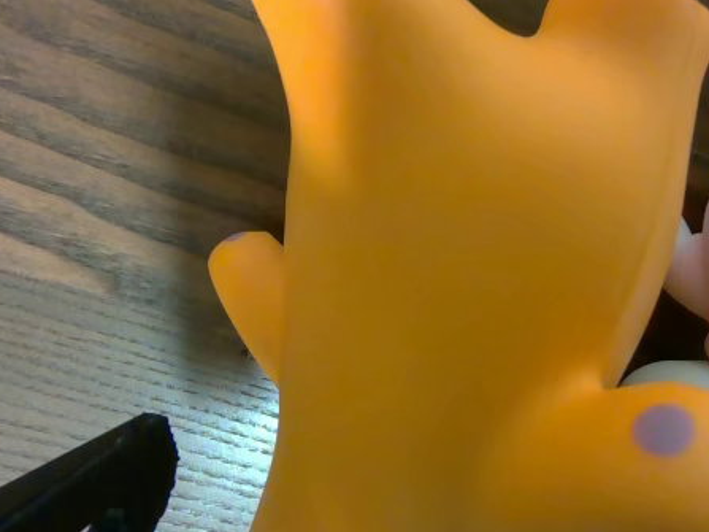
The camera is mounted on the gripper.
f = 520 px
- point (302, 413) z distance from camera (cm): 8.4
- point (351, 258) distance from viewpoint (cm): 7.6
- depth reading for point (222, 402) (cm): 13.4
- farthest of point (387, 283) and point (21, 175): point (21, 175)
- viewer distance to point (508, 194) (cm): 6.6
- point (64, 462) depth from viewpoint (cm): 7.7
